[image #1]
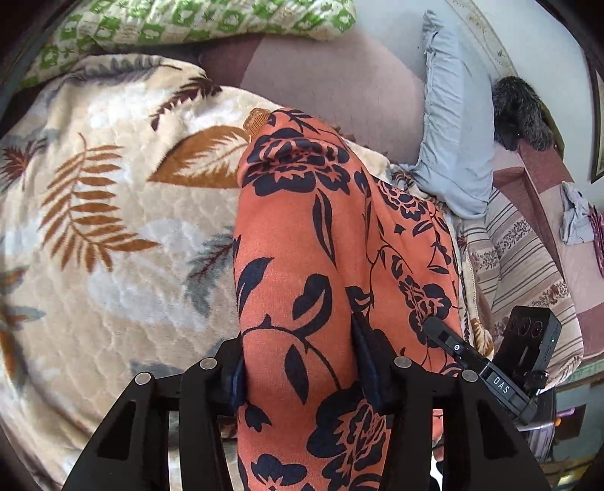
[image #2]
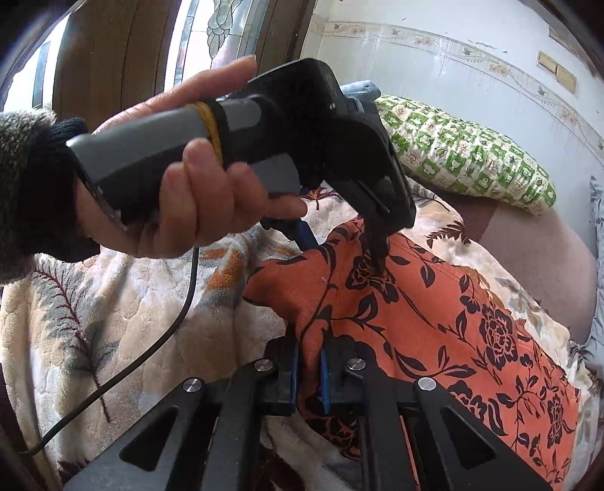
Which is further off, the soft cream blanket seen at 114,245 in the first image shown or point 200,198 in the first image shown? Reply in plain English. Point 200,198 in the first image shown is further.
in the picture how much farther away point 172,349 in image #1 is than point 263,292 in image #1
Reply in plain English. Depth difference is 3.2 inches.
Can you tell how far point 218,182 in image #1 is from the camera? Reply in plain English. 10.1 inches.
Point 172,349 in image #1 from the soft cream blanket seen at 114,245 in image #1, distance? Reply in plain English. Roughly 4.6 inches in a straight line.
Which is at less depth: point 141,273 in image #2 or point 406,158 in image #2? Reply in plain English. point 141,273 in image #2
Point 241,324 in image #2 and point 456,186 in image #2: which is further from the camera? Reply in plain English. Point 456,186 in image #2 is further away.
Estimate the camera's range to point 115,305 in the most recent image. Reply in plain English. The depth is 5.1 inches.
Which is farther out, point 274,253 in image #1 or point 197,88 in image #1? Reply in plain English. Point 197,88 in image #1, it's more distant.
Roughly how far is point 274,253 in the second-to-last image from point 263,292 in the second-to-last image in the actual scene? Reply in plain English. They're about 0.7 inches apart.
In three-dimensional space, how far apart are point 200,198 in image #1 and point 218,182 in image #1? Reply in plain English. roughly 1.3 inches
